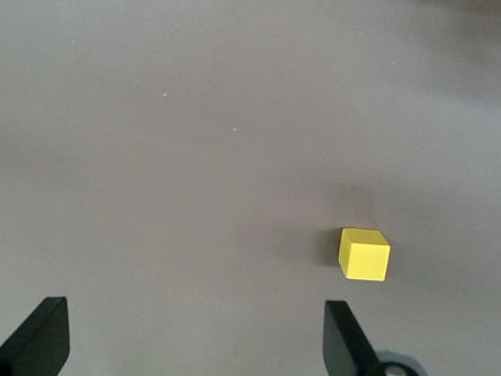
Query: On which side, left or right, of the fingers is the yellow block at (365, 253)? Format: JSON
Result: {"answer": "right"}
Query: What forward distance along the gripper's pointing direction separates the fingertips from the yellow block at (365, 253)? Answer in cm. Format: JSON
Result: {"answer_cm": 37.0}
